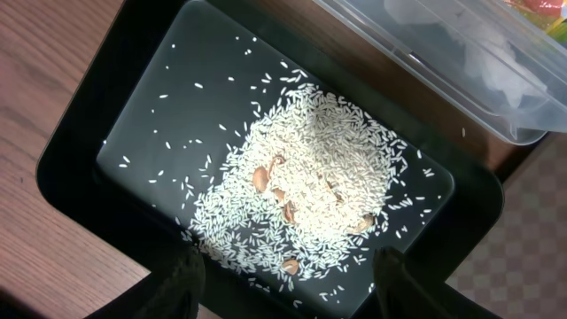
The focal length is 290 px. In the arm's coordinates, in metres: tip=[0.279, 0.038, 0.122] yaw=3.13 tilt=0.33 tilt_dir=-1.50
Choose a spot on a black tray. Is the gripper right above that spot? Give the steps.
Black tray: pixel (138, 229)
Where the gripper would land: (289, 184)
Gap right in the image ≈ -0.116 m
Gap up in the image ≈ -0.036 m
Image right, in the arm's axes = (cos(yaw), sin(yaw)) = (cos(3.13), sin(3.13)) = (-1.000, 0.012)
Image up, in the arm's axes = (-sin(yaw), cos(yaw)) = (-0.012, -1.000)
Move = gap right * image right + gap up * image up = -0.116 * (-1.000, 0.012) + (-0.036) * (-0.012, -1.000) = (0.116, 0.035) m
Goal = tip + move = (0.279, 0.038) + (0.116, 0.035) = (0.395, 0.073) m
Length of the move = sqrt(0.116^2 + 0.035^2) = 0.121 m
Lined up (within 0.02 m)? 0.121 >= 0.02, so no
